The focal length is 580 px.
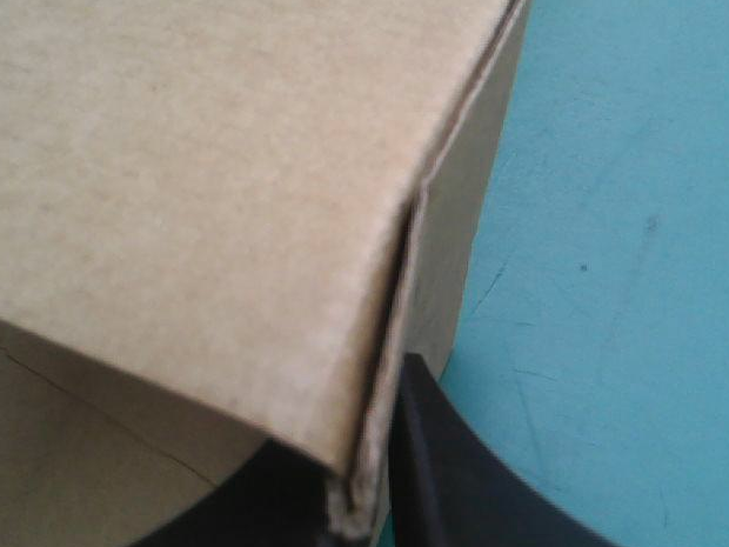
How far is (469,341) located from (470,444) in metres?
0.177

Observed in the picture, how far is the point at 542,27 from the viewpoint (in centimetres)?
31.5

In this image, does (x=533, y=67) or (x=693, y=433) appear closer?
(x=693, y=433)

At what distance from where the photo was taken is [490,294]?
0.266 meters

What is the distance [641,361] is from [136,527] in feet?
0.726

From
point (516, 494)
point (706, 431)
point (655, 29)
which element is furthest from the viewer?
point (655, 29)

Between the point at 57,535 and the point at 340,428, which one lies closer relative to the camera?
the point at 340,428

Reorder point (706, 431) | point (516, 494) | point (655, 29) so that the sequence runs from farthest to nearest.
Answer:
point (655, 29)
point (706, 431)
point (516, 494)

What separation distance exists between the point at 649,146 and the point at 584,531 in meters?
0.259

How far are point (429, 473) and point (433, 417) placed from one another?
1.5 cm

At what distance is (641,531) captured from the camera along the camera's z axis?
22.6cm

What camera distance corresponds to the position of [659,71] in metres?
0.295

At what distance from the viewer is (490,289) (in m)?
0.267

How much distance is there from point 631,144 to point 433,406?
23.7cm

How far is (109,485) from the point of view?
0.260 meters

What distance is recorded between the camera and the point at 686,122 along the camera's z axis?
28.2cm

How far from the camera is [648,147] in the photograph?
0.921 feet

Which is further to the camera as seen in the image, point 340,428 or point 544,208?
point 544,208

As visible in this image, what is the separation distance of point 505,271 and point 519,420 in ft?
0.217

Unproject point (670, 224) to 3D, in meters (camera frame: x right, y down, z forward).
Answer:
(0.139, -0.023, 0.265)

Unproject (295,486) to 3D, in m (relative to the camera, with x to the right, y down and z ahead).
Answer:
(-0.009, 0.026, 0.074)

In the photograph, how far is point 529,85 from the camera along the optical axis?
0.303 m

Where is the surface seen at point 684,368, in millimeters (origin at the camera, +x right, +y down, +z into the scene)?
(131, 39, 243)
